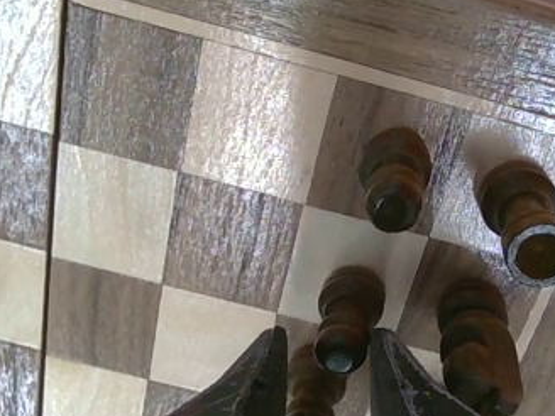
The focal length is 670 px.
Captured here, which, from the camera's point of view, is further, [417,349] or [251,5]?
[417,349]

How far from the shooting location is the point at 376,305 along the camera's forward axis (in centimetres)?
15.5

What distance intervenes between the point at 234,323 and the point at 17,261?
56mm

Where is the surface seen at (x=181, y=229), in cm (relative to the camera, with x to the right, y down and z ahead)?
(-2.2, 0.5, 16.2)

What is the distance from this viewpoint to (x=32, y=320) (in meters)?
0.179

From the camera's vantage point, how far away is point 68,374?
0.604 ft

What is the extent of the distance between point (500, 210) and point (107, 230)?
92 millimetres

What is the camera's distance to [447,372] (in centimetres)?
13.2

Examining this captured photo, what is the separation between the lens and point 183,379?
0.587 feet

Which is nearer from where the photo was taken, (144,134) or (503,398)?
(503,398)

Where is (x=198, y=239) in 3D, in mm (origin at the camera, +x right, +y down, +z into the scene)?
(-19, 8, 162)

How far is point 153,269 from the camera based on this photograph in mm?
167

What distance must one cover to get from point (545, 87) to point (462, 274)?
0.154 feet

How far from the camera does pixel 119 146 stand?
0.156m

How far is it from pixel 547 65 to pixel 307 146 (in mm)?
54

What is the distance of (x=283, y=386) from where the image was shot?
135 mm

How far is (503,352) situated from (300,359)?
0.177ft

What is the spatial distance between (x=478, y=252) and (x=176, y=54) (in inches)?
3.17

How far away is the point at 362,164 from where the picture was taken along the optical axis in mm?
143

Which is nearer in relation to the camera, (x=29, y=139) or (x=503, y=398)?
(x=503, y=398)

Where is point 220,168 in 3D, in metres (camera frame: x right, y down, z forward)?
(-0.013, -0.009, 0.154)
